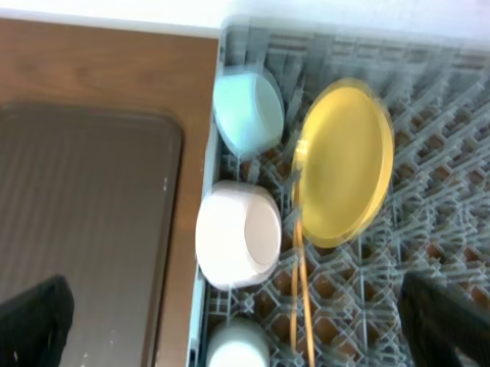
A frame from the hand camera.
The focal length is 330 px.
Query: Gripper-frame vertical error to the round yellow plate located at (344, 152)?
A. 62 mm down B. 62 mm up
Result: A
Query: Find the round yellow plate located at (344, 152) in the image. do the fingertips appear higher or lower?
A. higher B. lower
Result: B
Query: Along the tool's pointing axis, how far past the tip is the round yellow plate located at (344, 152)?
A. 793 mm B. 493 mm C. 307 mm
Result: C
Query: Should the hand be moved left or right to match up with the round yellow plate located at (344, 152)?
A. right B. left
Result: A
